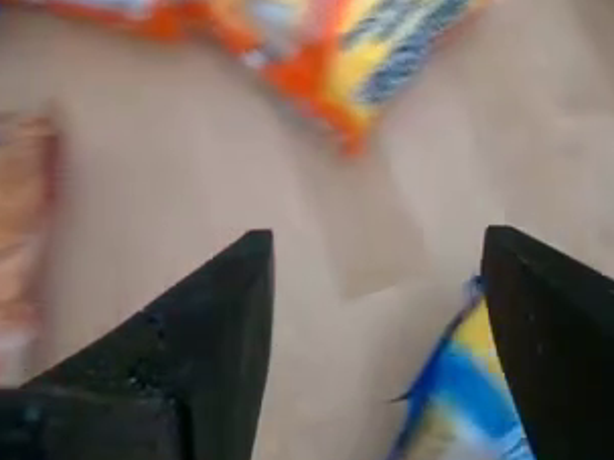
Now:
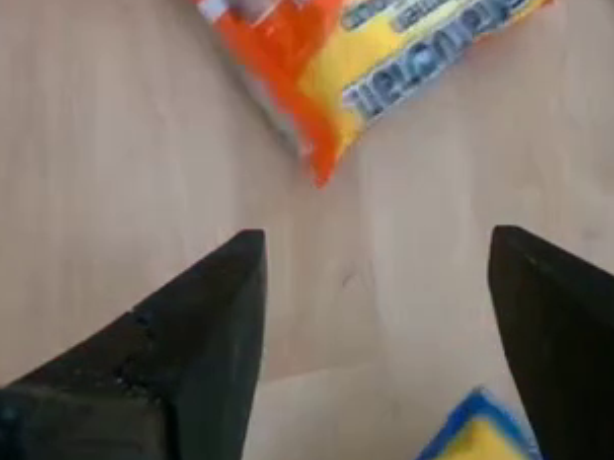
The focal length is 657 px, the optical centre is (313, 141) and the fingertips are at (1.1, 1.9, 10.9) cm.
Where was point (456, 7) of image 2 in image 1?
[421, 14]
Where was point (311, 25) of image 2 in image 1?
[321, 55]
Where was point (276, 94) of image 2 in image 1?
[311, 107]
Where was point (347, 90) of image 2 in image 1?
[355, 91]
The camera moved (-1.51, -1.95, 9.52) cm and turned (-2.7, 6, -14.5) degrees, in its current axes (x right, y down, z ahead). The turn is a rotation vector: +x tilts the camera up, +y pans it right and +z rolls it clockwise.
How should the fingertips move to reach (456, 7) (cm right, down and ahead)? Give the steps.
Match in image 1: (421, 14)
Lens distortion: small
Corrected for the turn = (421, 14) rotated by (2.7, -6, 14.5) degrees = (385, 6)
Shift in x = 385 − 456 = -71 px
Pixels from centre = 385 − 313 = 72 px
Depth = (focal length × move right − pixels from centre × move ahead) / shift = (657 × (-1.51) − 72 × 9.52) / (-71) = (-992.07 − 685.44) / (-71) = -1677.51 / (-71) = 23.6 cm
Right of the camera = (x − centre x) × depth / focal length = (456 − 313) × 23.6 / 657 = 5.1 cm
Down from the camera = (y − centre y) × depth / focal length = (7 − 141) × 23.6 / 657 = -4.8 cm
From the fingertips = (right, down, depth) − fingertips = (5.1, -4.8, 23.6) − (1.1, 1.9, 10.9) = (4.0, -6.7, 12.7) cm
If I closed now, would that point be between the fingertips? no
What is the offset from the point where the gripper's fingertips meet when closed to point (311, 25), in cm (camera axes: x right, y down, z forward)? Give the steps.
Match in image 1: (321, 55)
Lens distortion: small
Corrected for the turn = (321, 55) rotated by (2.7, -6, 14.5) degrees = (278, 19)
Shift in x = 278 − 311 = -33 px
Pixels from centre = 278 − 313 = -35 px
Depth = (focal length × move right − pixels from centre × move ahead) / shift = (657 × (-1.51) − (-35) × 9.52) / (-33) = (-992.07 − (-333.2)) / (-33) = -658.87 / (-33) = 20.0 cm
Right of the camera = (x − centre x) × depth / focal length = (311 − 313) × 20.0 / 657 = -0.1 cm
Down from the camera = (y − centre y) × depth / focal length = (25 − 141) × 20.0 / 657 = -3.5 cm
From the fingertips = (right, down, depth) − fingertips = (-0.1, -3.5, 20.0) − (1.1, 1.9, 10.9) = (-1.2, -5.4, 9.1) cm
If I closed now, would that point be between the fingertips? no
